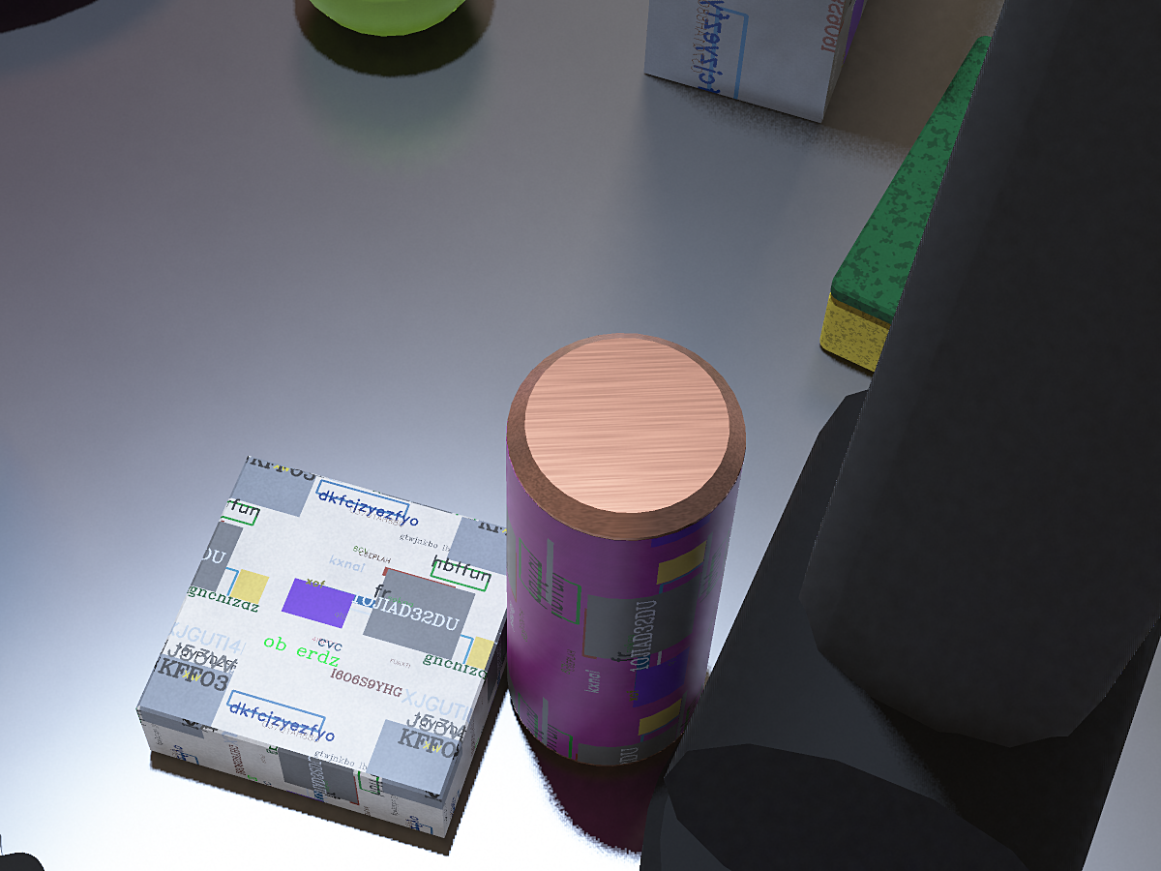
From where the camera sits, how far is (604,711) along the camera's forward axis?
0.555 m

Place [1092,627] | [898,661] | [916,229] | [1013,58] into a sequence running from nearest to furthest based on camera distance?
1. [1013,58]
2. [1092,627]
3. [898,661]
4. [916,229]

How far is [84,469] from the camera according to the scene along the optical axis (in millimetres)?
631

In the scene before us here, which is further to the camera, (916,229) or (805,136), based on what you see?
(805,136)

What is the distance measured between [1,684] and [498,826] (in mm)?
140

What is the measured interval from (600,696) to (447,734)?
1.69 inches

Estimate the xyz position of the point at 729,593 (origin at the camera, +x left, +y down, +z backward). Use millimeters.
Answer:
(-41, 44, -617)

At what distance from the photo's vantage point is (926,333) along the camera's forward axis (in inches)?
12.92

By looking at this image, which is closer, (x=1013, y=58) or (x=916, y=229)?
(x=1013, y=58)

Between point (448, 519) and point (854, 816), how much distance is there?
0.205m

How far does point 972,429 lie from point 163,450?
356 millimetres

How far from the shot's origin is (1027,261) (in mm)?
293

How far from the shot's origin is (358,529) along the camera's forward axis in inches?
23.29

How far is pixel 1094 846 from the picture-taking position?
1.907 feet

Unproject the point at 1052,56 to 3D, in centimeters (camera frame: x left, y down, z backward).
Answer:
(-5.7, -4.5, -26.7)

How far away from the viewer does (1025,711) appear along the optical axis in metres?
0.391

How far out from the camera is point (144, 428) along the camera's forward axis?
63.9 cm
